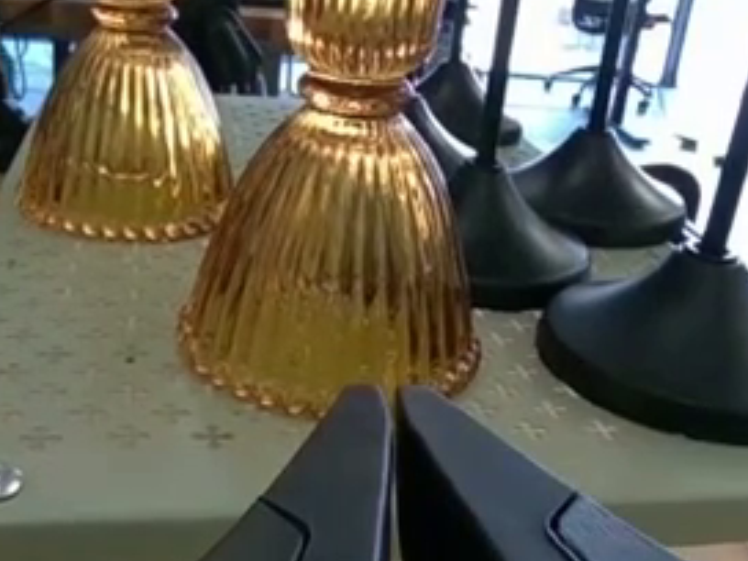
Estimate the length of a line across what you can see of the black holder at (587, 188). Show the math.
Actual size ≈ 4.5 cm
Opposite edges: (553, 149), (648, 244)
Size in the image = √((648 - 553)² + (244 - 149)²) = 134 px
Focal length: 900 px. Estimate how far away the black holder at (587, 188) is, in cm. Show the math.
Depth = focal length · actual size / size in the image = 900 · 4.5 / 134 = 30.2 cm
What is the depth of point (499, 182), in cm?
25.3
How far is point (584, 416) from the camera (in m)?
0.190
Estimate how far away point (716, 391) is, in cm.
18.5
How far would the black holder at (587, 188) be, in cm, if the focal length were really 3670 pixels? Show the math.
Depth = focal length · actual size / size in the image = 3670 · 4.5 / 134 = 123.2 cm
